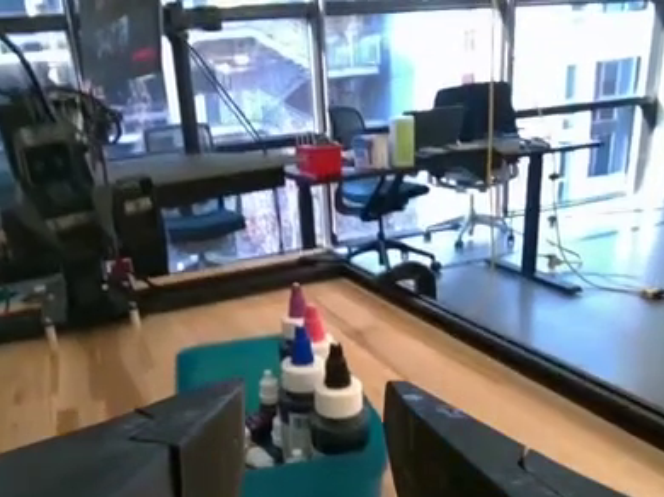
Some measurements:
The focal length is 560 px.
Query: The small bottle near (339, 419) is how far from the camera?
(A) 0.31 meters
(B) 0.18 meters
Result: (A) 0.31 meters
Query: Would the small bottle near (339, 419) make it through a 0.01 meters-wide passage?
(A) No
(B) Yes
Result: (A) No
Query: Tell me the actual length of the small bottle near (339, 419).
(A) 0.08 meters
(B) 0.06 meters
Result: (B) 0.06 meters
